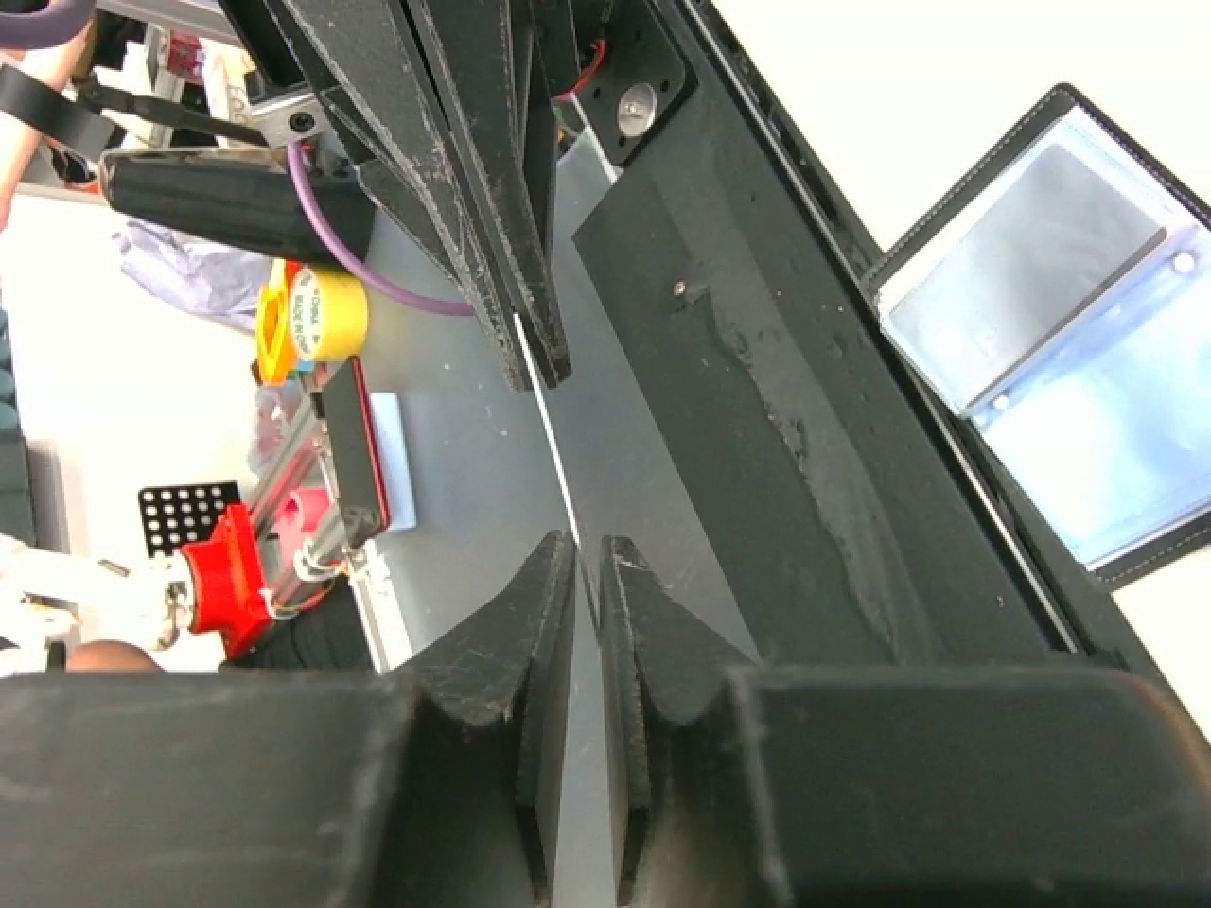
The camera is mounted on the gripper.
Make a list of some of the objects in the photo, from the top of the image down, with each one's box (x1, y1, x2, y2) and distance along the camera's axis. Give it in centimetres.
yellow tape roll: [288, 267, 369, 361], 66.6 cm
clear plastic bag: [248, 380, 305, 479], 224.6 cm
black perforated plate: [138, 482, 240, 556], 201.5 cm
pink tape roll: [276, 488, 331, 564], 80.1 cm

